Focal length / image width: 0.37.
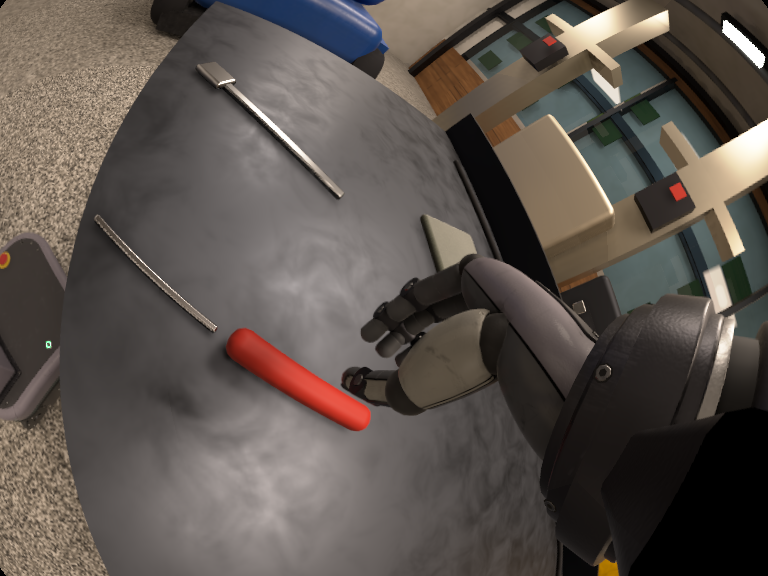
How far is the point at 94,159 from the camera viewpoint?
2.192ft

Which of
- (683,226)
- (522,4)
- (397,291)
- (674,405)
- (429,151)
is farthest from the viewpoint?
(522,4)

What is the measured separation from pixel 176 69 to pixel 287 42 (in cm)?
30.2

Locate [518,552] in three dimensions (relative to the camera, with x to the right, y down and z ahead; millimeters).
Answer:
(238, 469, 312)

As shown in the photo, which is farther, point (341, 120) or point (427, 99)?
point (427, 99)

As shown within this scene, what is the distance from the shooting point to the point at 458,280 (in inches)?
4.83

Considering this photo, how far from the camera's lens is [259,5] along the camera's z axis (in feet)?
3.686

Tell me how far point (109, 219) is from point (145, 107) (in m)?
0.139

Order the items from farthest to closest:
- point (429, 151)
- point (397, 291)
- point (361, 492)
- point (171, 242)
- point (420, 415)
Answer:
point (429, 151), point (397, 291), point (420, 415), point (361, 492), point (171, 242)

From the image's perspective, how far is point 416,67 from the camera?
4700 millimetres

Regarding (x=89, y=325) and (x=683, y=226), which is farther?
(x=683, y=226)

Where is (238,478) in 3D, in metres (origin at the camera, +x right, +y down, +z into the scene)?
(-0.098, 0.128, 0.146)

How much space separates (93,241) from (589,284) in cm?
203.7

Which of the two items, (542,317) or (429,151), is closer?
(542,317)

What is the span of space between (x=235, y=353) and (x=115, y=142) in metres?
0.218

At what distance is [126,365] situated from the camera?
0.123 meters

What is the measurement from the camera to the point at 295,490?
0.168 meters

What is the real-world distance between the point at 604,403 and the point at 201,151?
31.4 cm

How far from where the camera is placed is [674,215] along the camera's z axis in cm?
113.4

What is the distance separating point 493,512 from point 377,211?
469 mm

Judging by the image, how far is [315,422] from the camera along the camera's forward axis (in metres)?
0.205

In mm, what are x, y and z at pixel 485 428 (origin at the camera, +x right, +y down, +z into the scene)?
(148, 205, 367)

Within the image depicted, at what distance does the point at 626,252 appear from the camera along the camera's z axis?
149.0 cm
